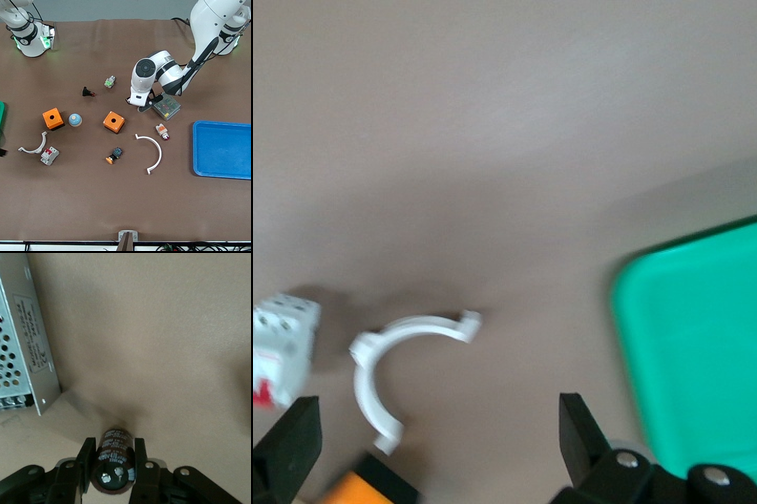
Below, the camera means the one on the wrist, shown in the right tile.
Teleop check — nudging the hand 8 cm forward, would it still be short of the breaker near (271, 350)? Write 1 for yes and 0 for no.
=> 1
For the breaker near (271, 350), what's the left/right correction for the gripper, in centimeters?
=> left by 13.7 cm
